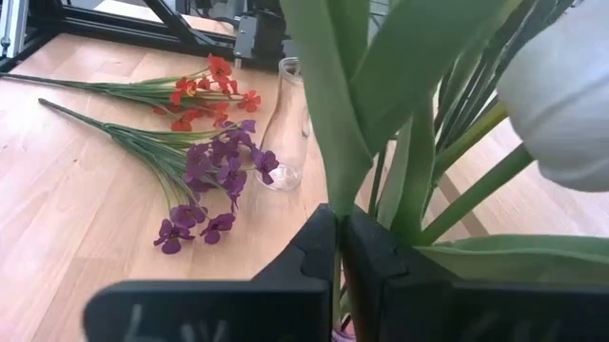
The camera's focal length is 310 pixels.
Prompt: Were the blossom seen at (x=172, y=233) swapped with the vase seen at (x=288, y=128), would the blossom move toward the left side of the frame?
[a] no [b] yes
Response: a

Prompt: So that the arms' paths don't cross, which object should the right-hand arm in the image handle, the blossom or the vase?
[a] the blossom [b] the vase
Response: b

